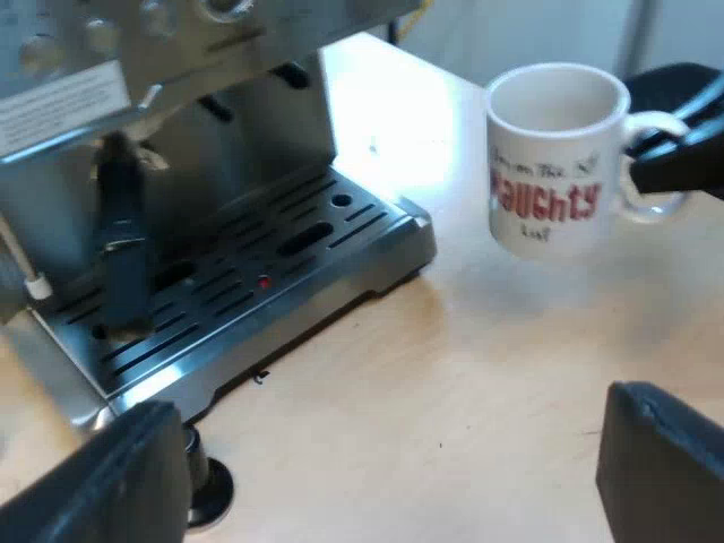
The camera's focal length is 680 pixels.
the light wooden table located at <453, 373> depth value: 529mm
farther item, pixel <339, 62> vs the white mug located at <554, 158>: pixel <339, 62>
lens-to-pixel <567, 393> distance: 518mm
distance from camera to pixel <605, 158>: 388mm
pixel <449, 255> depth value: 628mm
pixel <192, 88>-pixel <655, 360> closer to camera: pixel <192, 88>
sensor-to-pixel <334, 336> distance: 553mm
